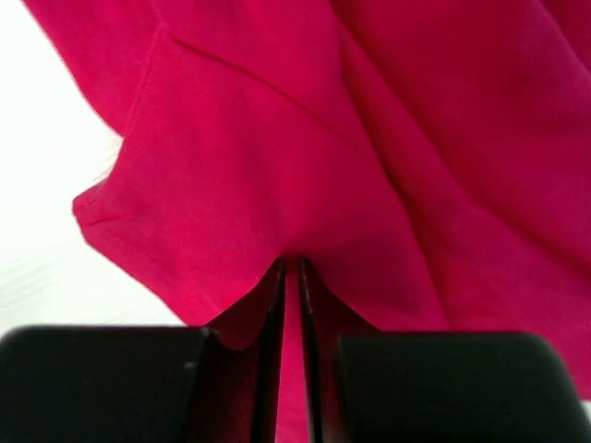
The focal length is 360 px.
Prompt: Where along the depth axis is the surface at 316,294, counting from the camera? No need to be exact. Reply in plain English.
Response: The surface at 316,294 has a depth from the camera of 10 centimeters.

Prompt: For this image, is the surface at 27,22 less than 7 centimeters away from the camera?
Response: no

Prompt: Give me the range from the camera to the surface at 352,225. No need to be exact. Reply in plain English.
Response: The distance from the camera to the surface at 352,225 comes out to 14 centimeters.

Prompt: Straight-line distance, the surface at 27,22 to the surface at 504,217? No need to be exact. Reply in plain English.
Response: As the crow flies, the surface at 27,22 to the surface at 504,217 is 19 centimeters.

